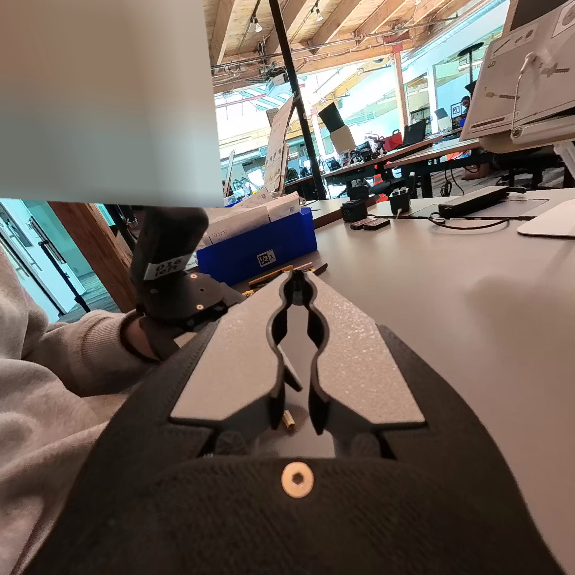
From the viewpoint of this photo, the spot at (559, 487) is 0.126 meters away.
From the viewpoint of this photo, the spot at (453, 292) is 0.311 meters away.
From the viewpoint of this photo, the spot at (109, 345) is 0.286 meters away.
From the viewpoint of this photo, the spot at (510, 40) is 0.356 meters away.
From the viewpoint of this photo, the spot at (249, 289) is 0.565 meters away.
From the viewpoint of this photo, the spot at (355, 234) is 0.681 meters away.
